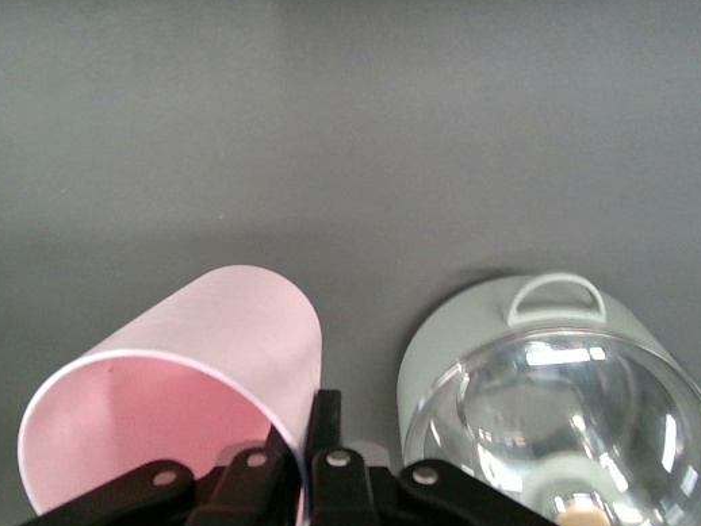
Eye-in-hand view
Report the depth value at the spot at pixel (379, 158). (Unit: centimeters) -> Approximately 48.7 cm.
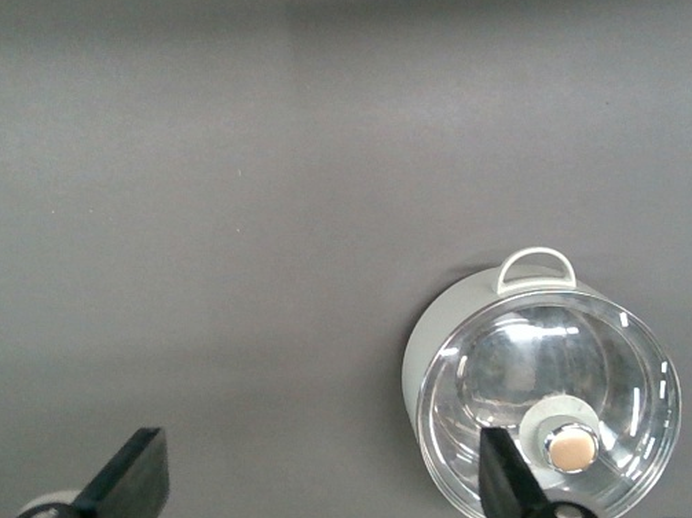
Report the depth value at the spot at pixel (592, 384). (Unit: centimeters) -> Approximately 56.1 cm.
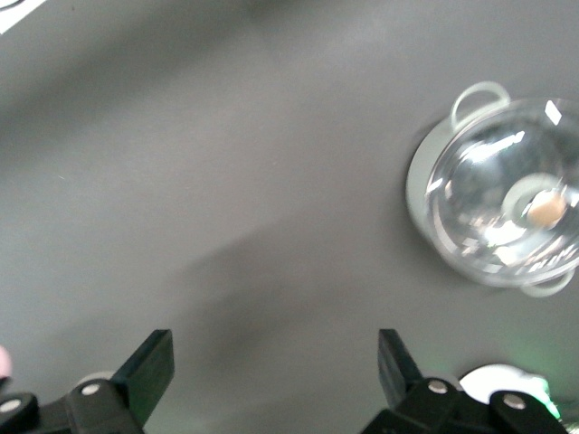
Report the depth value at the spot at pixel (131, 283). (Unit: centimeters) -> Approximately 69.6 cm.
